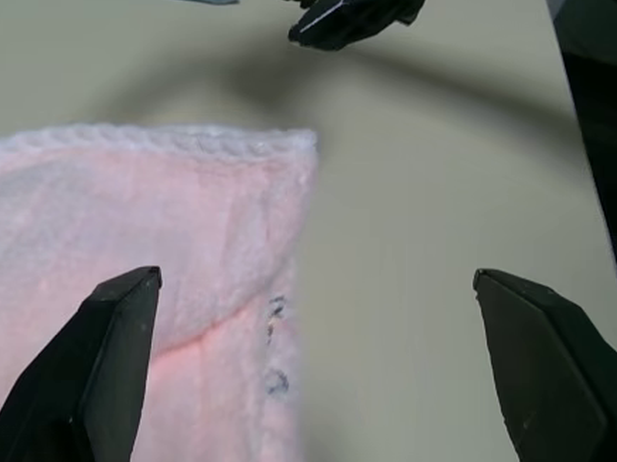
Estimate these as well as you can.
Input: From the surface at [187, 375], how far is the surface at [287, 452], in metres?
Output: 0.044 metres
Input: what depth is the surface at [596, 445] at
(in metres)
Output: 0.081 metres
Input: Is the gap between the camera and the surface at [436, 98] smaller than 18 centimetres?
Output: no
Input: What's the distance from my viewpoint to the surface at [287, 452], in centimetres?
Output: 18.7 centimetres
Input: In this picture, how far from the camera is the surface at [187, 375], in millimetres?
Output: 195 millimetres
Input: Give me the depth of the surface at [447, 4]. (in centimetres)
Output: 49.6 centimetres
